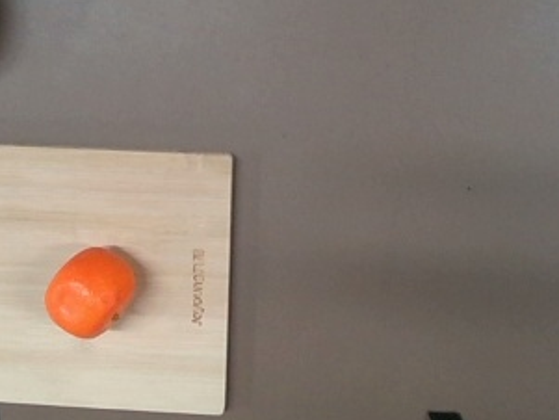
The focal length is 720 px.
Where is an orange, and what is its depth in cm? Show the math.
Pixel: (93, 287)
Endpoints: (60, 325), (121, 257)
Span in pixels = √((121 - 60)² + (325 - 257)²) = 91 px
Real span ≈ 7.2 cm
Depth = focal length × real span / span in pixels = 720 × 7.2 / 91 = 57.0 cm
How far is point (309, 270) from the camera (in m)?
0.644
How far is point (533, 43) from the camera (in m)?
0.609
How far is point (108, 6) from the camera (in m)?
0.615
